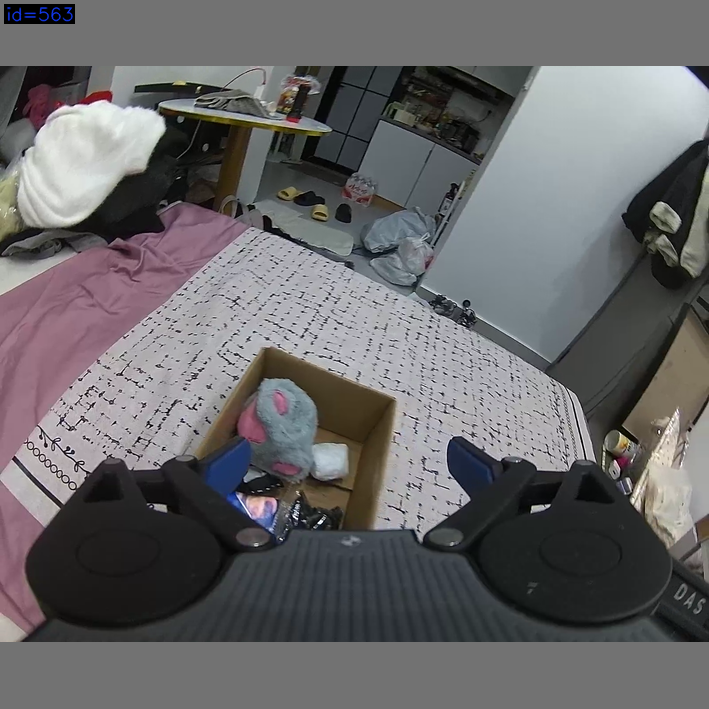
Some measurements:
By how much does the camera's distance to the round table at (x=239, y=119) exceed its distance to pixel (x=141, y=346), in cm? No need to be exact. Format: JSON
{"answer_cm": 20}

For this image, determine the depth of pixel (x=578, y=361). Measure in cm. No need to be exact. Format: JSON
{"answer_cm": 146}

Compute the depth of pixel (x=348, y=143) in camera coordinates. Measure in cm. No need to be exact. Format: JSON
{"answer_cm": 276}

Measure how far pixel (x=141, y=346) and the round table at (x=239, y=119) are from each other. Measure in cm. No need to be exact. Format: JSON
{"answer_cm": 59}

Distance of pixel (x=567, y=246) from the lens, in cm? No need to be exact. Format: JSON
{"answer_cm": 129}

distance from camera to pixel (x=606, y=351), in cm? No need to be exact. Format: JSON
{"answer_cm": 125}

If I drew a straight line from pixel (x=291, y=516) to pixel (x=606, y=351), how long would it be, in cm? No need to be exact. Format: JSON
{"answer_cm": 163}

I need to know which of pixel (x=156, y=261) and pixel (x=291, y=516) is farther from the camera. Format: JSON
{"answer": "pixel (x=156, y=261)"}

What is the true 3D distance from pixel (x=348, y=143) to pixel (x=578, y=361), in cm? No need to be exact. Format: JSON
{"answer_cm": 281}

